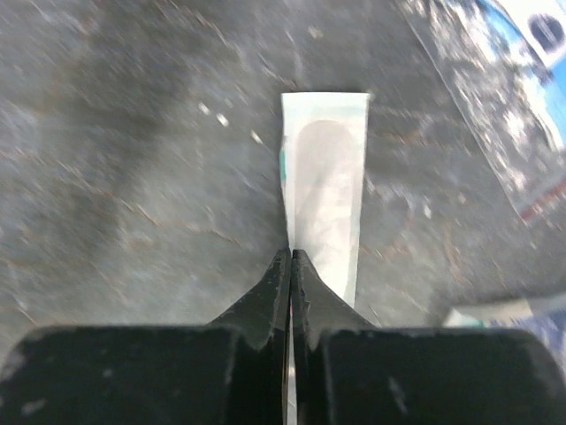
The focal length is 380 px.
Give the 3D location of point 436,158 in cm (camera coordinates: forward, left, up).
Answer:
(15.1, -6.2, 2.2)

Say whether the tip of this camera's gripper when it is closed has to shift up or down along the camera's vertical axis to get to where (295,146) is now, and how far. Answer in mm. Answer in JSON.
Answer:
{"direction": "up", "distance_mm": 42}

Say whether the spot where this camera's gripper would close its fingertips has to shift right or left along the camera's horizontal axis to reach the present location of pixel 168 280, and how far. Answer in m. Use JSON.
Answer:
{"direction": "left", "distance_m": 0.048}

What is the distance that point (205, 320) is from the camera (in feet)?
0.52

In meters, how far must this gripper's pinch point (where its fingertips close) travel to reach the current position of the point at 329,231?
0.02

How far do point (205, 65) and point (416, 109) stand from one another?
0.08 m

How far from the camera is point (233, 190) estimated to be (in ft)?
0.48

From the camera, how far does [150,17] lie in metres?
0.13

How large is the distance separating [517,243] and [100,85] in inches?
7.04

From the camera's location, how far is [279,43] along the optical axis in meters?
0.13

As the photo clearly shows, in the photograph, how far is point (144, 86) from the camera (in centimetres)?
13.3

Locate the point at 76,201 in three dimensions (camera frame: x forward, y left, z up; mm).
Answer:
(141, 75, 4)

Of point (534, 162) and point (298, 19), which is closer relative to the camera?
point (298, 19)

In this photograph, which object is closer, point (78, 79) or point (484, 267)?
point (78, 79)

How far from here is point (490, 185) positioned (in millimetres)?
156

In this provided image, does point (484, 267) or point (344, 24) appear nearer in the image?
point (344, 24)

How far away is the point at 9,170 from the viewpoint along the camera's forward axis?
0.14 metres

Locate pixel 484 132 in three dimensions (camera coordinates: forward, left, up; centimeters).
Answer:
(14.9, -8.0, 3.2)

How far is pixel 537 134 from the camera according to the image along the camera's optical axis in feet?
0.49

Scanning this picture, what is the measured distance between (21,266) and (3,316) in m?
0.02

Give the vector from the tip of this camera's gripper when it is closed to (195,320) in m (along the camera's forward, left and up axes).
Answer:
(0.008, 0.039, -0.027)

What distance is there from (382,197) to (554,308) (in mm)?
94

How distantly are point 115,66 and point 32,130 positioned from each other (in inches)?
1.43

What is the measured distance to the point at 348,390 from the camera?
0.03 metres

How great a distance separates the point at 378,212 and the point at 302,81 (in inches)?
2.32
